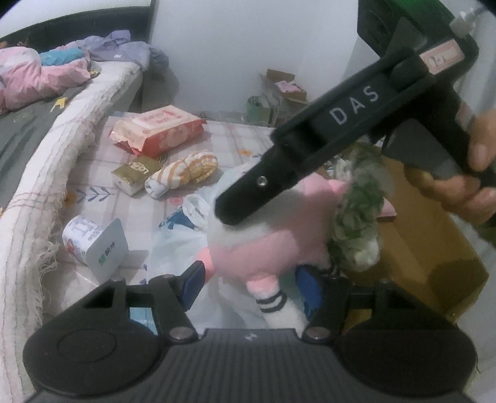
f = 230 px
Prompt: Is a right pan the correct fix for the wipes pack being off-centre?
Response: no

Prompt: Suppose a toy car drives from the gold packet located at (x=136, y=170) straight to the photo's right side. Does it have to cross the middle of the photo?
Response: yes

